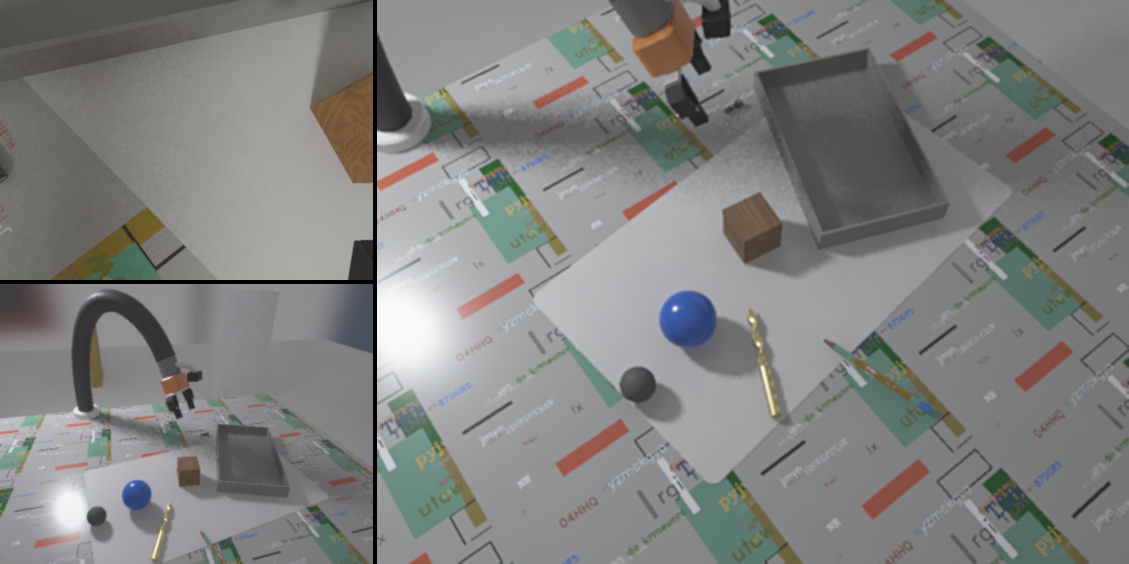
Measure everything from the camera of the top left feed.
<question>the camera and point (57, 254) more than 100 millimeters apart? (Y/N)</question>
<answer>Y</answer>
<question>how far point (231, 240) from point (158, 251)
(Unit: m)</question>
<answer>Just about 0.041 meters.</answer>
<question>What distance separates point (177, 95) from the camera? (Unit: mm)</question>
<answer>Around 220 millimeters.</answer>
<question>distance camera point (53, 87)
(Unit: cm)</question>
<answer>Looks like 21.3 centimeters.</answer>
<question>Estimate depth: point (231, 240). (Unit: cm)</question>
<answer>About 21.4 centimeters.</answer>
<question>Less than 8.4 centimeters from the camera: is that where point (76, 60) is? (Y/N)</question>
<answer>N</answer>
